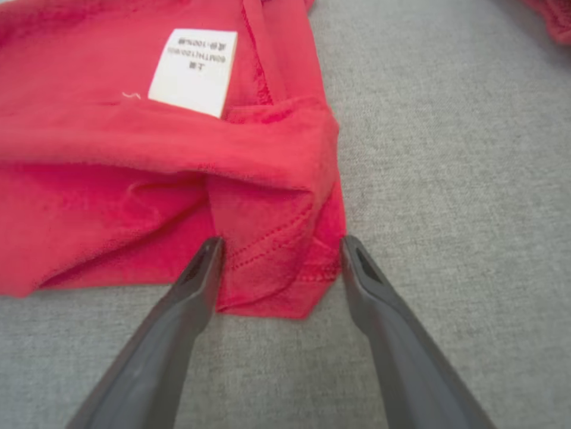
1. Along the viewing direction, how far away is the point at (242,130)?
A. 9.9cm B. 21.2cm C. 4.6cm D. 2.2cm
A. 9.9cm
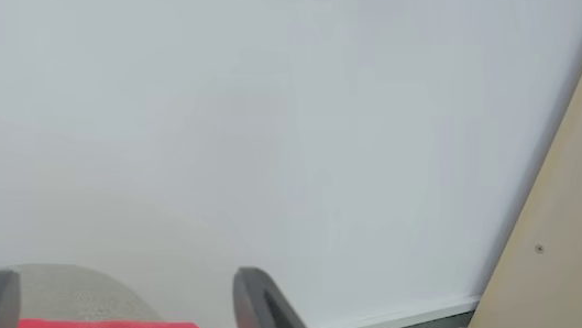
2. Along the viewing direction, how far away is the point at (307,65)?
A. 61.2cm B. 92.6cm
A. 61.2cm
